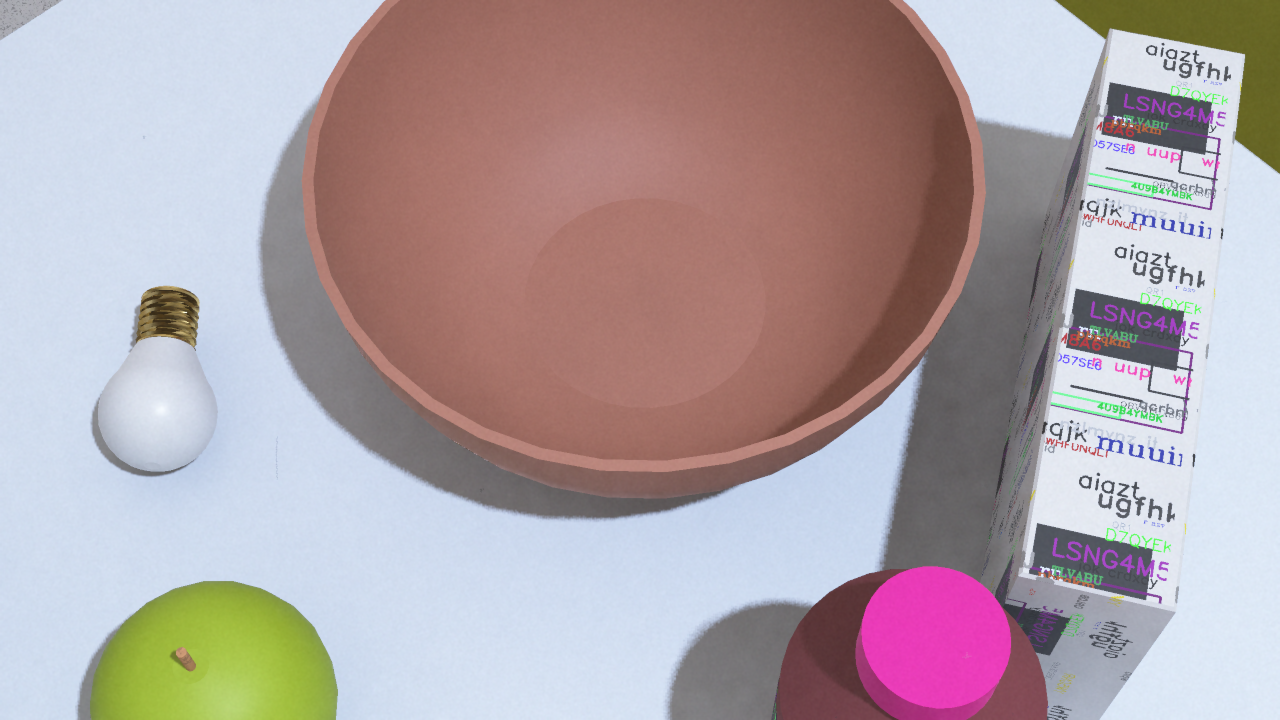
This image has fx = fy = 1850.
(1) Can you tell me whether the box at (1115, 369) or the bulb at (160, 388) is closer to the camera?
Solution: box
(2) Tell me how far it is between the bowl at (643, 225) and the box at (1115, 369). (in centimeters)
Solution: 17.1
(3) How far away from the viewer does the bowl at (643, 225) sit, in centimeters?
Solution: 55.8
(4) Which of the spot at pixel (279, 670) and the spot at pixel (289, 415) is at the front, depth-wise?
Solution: spot at pixel (279, 670)
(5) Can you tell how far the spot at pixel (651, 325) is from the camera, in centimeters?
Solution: 54.1
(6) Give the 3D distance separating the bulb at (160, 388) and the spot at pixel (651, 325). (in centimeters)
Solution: 14.0
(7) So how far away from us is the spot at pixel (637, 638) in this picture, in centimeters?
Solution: 50.1
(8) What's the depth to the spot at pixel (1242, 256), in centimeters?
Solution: 55.6
